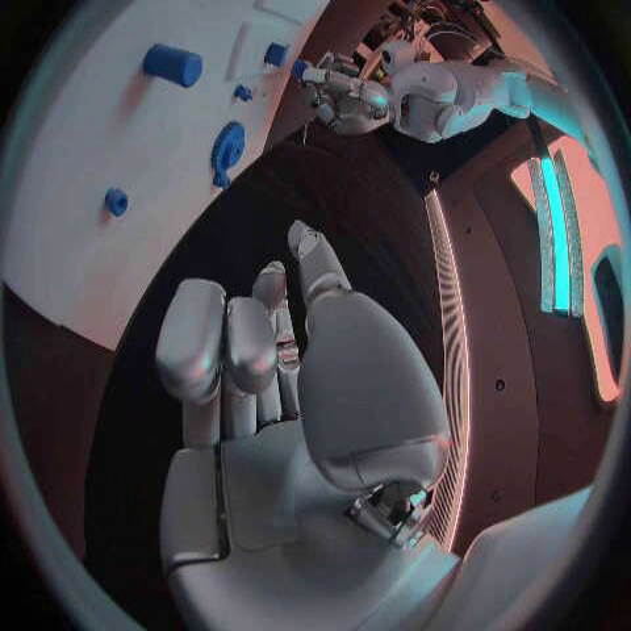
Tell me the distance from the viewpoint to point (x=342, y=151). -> 118.4 cm or so.
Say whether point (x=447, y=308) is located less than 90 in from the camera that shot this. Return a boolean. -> True
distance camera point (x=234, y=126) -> It's 16.2 cm away.
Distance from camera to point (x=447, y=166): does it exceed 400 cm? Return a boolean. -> False
